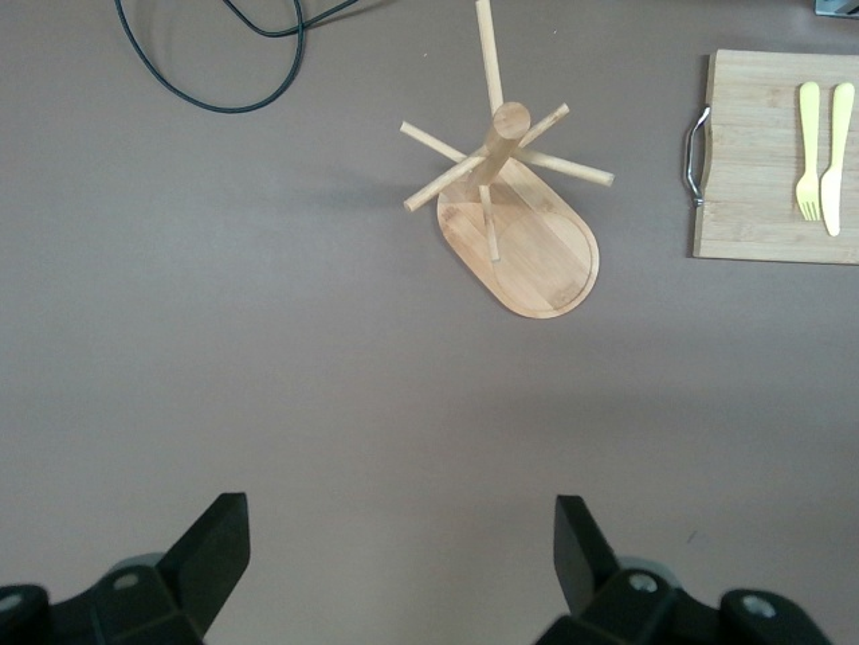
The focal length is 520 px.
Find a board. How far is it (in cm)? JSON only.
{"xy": [771, 160], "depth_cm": 61.2}
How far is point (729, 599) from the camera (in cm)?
9.8
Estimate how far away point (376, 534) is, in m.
0.663
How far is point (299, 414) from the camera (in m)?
0.648
